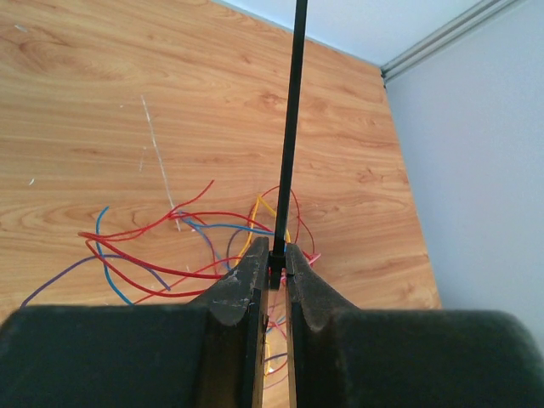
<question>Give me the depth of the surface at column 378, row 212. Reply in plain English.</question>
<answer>The depth is 636 mm.</answer>
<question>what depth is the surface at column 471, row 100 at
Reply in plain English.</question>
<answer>701 mm from the camera.</answer>
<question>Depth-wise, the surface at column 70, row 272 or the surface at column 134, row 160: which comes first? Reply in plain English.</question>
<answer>Should be the surface at column 70, row 272.</answer>
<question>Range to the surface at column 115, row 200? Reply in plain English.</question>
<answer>Roughly 346 mm.</answer>
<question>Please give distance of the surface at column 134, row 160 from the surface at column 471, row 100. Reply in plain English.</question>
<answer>Best guess: 685 mm.</answer>
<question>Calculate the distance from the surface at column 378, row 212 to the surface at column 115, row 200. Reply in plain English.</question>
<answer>Close to 465 mm.</answer>
